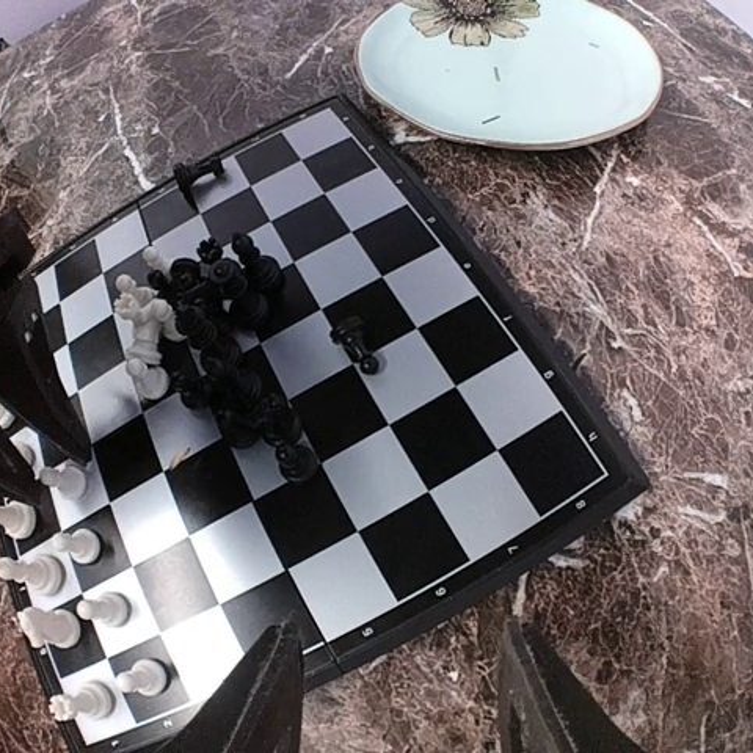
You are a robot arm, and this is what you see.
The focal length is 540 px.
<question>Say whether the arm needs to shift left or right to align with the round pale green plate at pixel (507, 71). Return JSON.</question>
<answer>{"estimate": "right"}</answer>
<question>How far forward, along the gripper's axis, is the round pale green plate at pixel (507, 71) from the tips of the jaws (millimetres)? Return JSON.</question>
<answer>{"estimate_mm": 300}</answer>
